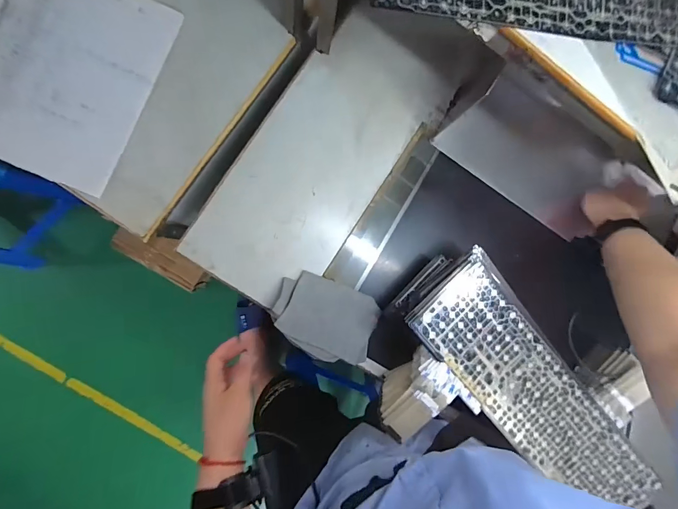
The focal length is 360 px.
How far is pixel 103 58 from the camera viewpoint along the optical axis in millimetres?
520

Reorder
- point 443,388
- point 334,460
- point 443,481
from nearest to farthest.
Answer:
point 443,481, point 443,388, point 334,460

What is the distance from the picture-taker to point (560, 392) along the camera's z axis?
0.51 meters

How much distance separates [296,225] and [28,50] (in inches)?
17.02

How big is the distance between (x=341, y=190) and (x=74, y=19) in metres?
0.44

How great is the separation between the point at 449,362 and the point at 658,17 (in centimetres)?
42.8

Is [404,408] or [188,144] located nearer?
[404,408]

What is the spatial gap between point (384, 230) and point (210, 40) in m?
0.39

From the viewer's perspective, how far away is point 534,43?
1.114 feet

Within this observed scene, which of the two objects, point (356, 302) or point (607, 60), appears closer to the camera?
point (607, 60)

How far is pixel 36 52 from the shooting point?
0.50 metres

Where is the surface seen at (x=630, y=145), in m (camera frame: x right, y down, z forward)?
(0.301, -0.113, 0.373)

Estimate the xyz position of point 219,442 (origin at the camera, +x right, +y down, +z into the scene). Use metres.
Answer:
(-0.148, 0.232, 0.446)

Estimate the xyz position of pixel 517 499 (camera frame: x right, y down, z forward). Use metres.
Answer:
(0.133, 0.182, 0.269)

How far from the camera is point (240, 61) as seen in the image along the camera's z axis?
564 millimetres

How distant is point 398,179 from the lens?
588 millimetres

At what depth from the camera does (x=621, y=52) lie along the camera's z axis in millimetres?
355

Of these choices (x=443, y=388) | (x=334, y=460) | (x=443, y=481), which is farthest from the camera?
(x=334, y=460)

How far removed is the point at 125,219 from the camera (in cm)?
53.4

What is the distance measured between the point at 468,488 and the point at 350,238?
0.36 meters

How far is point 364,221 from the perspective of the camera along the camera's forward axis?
1.903ft

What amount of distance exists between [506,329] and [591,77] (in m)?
0.31

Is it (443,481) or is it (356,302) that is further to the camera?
(356,302)
